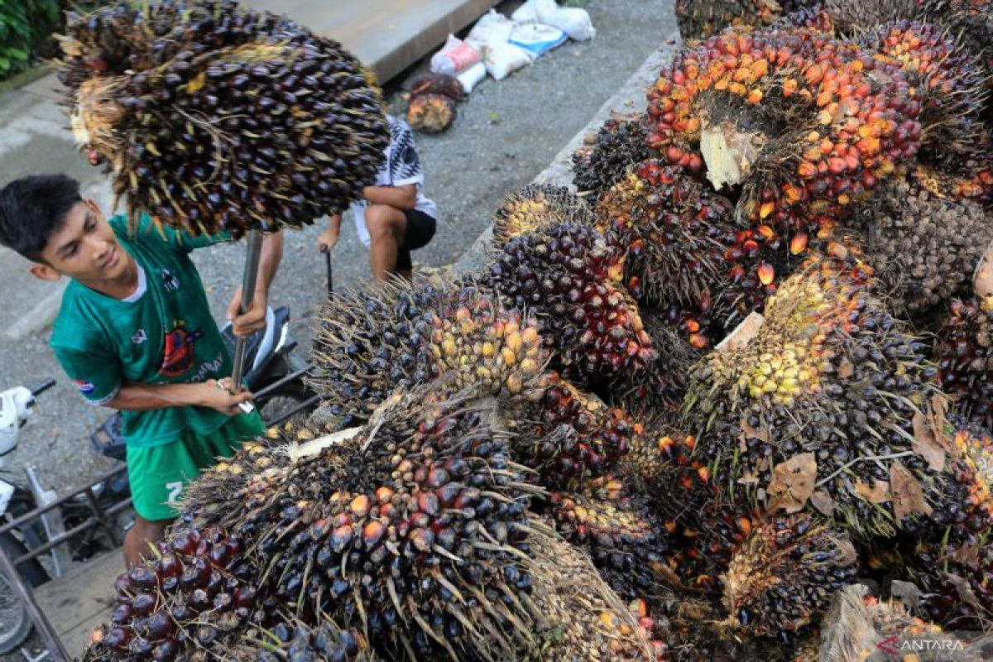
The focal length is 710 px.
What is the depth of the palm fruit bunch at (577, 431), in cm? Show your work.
Edge pixels: (520, 394), (603, 473)
True size ≈ 28.3 cm
Size in the image = √((603 − 520)² + (473 − 394)²) = 115 px
Depth = focal length × true size / size in the image = 710 × 28.3 / 115 = 174.7 cm
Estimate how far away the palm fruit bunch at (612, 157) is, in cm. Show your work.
Edge pixels: (572, 181), (647, 123)
True size ≈ 32.9 cm
Size in the image = √((647 − 572)² + (181 − 123)²) = 95 px
Depth = focal length × true size / size in the image = 710 × 32.9 / 95 = 245.9 cm
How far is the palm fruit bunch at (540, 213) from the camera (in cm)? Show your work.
Edge pixels: (491, 231), (588, 204)
True size ≈ 32.9 cm
Size in the image = √((588 − 491)² + (231 − 204)²) = 101 px
Depth = focal length × true size / size in the image = 710 × 32.9 / 101 = 231.3 cm
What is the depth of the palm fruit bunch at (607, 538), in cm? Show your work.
Edge pixels: (555, 490), (653, 594)
True size ≈ 35.4 cm
Size in the image = √((653 − 555)² + (594 − 490)²) = 143 px
Depth = focal length × true size / size in the image = 710 × 35.4 / 143 = 175.8 cm
